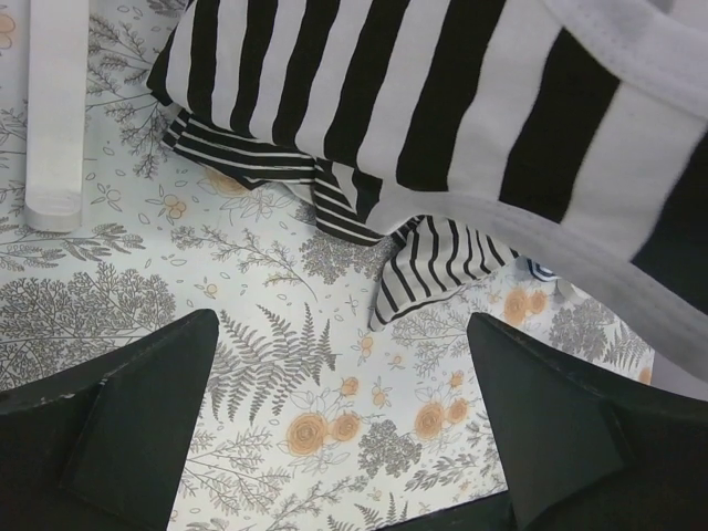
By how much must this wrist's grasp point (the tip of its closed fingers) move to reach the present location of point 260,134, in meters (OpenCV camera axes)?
(-0.038, -0.081, 0.054)

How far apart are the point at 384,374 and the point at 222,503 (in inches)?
7.13

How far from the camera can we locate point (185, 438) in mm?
123

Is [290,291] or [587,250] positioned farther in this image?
[290,291]

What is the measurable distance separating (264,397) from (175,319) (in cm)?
10.2

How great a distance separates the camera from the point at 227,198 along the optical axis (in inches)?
13.08

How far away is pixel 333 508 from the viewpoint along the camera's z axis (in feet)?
1.351

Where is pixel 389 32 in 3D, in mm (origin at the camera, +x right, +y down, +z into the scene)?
(15, -80, 146)

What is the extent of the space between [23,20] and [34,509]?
30.4cm

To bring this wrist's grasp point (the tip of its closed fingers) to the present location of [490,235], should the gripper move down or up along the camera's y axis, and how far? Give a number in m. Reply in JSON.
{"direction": "up", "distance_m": 0.028}

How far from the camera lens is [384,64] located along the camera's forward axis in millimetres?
149

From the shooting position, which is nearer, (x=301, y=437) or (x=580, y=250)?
(x=580, y=250)

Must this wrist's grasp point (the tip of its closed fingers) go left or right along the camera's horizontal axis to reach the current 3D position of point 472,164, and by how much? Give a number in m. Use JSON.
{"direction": "right", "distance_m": 0.038}

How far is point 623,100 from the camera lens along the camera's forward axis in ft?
0.304

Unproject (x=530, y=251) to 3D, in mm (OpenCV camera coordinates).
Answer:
(50, -5, 116)

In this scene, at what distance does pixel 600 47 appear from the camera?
96 millimetres

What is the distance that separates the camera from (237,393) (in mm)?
352

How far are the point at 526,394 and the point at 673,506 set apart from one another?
0.043 meters

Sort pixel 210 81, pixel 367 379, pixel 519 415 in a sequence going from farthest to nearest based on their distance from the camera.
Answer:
pixel 367 379
pixel 210 81
pixel 519 415

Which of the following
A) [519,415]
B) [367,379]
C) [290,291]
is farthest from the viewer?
[367,379]

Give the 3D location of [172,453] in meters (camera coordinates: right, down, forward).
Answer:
(-0.046, 0.049, 0.114)

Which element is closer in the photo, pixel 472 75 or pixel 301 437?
pixel 472 75

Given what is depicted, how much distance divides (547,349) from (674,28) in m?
0.072

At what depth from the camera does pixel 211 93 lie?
22.7 centimetres

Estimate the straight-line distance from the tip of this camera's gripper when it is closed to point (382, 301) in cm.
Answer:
25.2

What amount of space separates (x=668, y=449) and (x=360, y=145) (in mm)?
126

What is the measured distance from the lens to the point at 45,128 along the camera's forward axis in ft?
0.833
